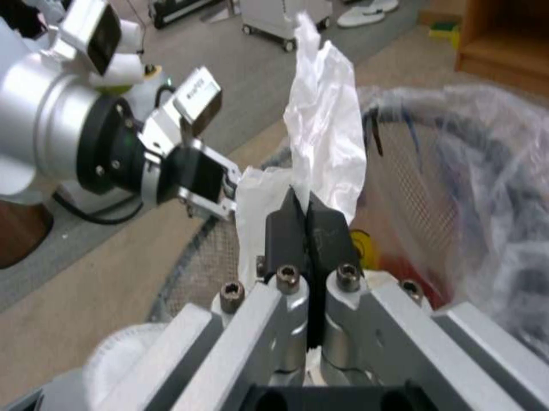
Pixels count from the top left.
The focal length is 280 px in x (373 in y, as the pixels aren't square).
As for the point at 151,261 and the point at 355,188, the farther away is the point at 151,261.
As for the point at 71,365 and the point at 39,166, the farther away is the point at 71,365.
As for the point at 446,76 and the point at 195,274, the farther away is the point at 446,76.
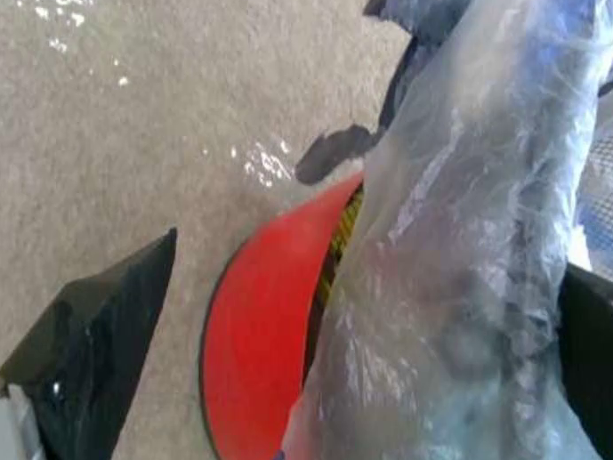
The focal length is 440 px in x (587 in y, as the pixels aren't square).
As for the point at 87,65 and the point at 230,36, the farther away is the point at 230,36.
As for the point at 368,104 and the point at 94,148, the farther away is the point at 368,104.
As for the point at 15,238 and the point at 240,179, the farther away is the point at 240,179.
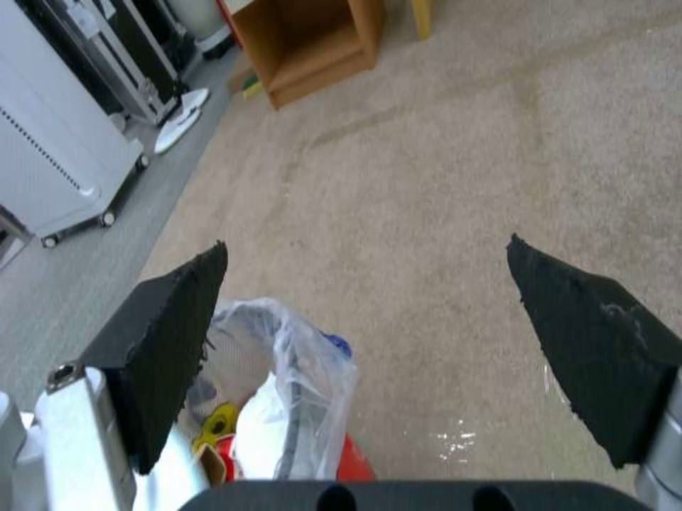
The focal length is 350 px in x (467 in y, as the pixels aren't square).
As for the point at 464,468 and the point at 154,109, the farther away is the point at 154,109.
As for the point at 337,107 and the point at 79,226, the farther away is the point at 79,226.
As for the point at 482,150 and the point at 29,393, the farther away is the point at 29,393.
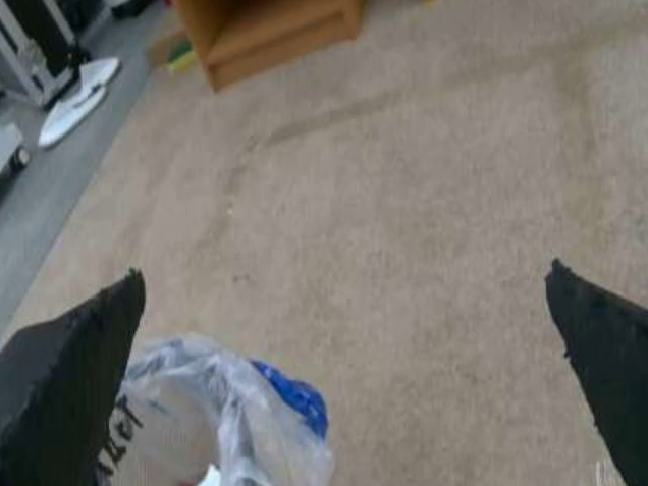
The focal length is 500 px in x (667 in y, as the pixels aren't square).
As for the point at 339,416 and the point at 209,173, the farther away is the point at 209,173.
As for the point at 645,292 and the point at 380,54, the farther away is the point at 380,54.
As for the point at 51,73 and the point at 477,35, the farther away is the point at 51,73.
